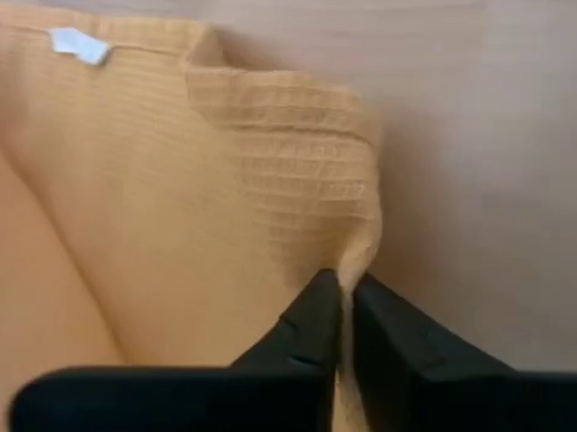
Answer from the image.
the small white tag @ x=79, y=46 depth from viewpoint: 0.177m
gripper line-up move for the small white tag @ x=79, y=46: Left 0.114m, then up 0.065m
